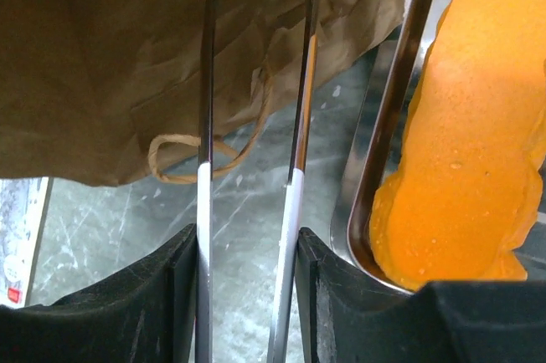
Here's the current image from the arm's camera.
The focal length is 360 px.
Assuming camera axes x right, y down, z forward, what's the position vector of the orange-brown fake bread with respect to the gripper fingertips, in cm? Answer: 9.1, -1.1, 1.1
